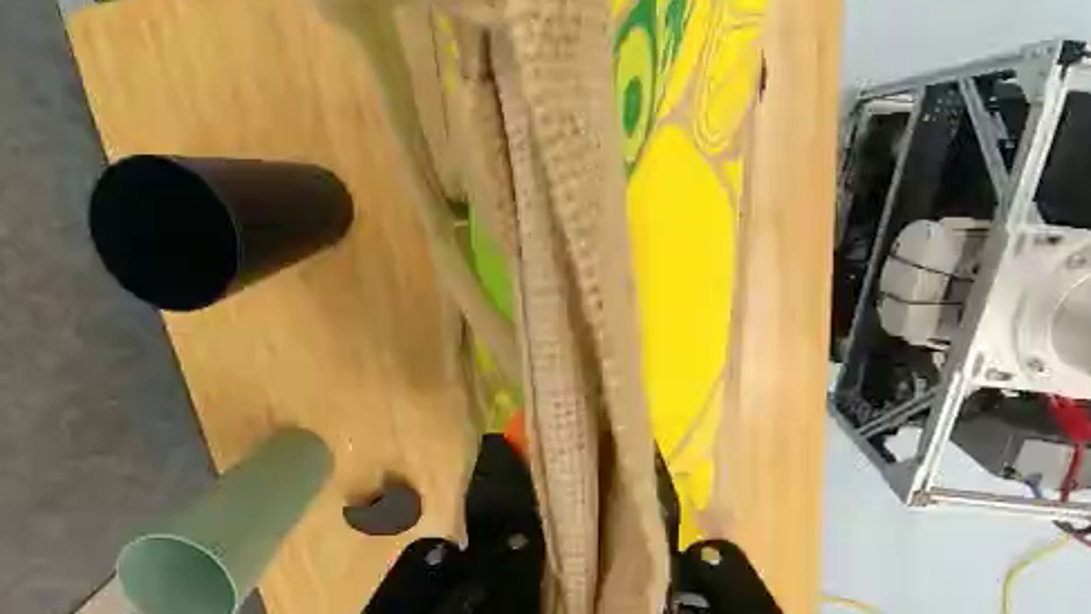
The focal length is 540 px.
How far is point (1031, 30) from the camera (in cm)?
96.7
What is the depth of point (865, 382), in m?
0.869
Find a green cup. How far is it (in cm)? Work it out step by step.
Pixel: (218, 541)
Edges: (202, 493), (264, 573)
Apparent span = √((264 - 202)² + (573 - 493)²) = 101 px
Physical span ≈ 7.7 cm
Distance = focal length × physical span / apparent span = 540 × 7.7 / 101 = 41.2 cm
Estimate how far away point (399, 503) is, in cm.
53.5
